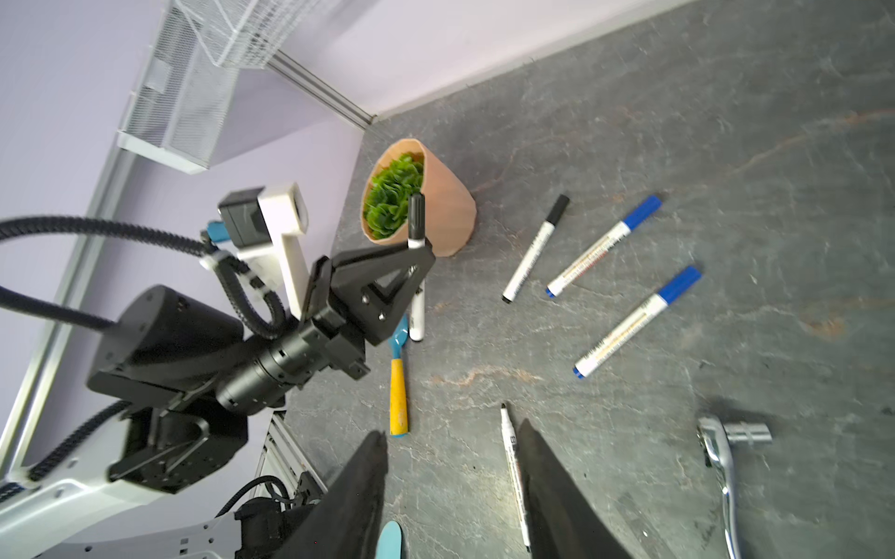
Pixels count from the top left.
Input: If the pen seen at (626, 226) were pulled directly toward the black cap seen at (417, 201), would it move to the left or right in the image?
Output: Left.
Input: Sliding the pen seen at (626, 226) away from the black cap seen at (417, 201)? Push it right or left, as the camera sees it?
Output: Right.
